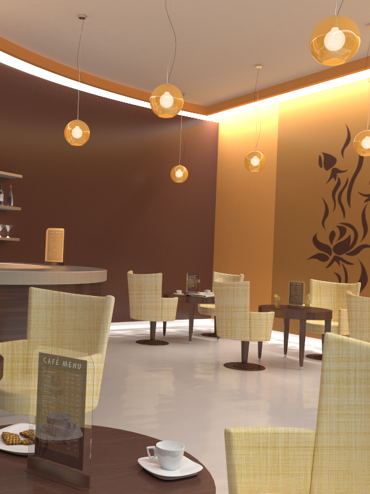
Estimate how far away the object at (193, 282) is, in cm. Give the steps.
Edges: (193, 273), (192, 293)
True span ≈ 30.8 cm
Span in the image = sqrt((193 - 192)^2 + (293 - 273)^2) = 20 px
Focal length ≈ 570 px
Depth = focal length * true span / span in the image = 570 * 30.8 / 20 = 877.8 cm
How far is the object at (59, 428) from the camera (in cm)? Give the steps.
Edges: (70, 356), (58, 481)
True span ≈ 32.6 cm
Span in the image = sqrt((70 - 58)^2 + (481 - 356)^2) = 126 px
Depth = focal length * true span / span in the image = 570 * 32.6 / 126 = 147.5 cm
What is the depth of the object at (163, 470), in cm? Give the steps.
Edges: (140, 465), (201, 465)
True span ≈ 16.6 cm
Span in the image = 201 - 140 = 61 px
Depth = focal length * true span / span in the image = 570 * 16.6 / 61 = 155.1 cm
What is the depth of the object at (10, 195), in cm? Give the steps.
Edges: (11, 185), (9, 206)
True span ≈ 28.5 cm
Span in the image = sqrt((11 - 9)^2 + (206 - 185)^2) = 21 px
Depth = focal length * true span / span in the image = 570 * 28.5 / 21 = 773.6 cm
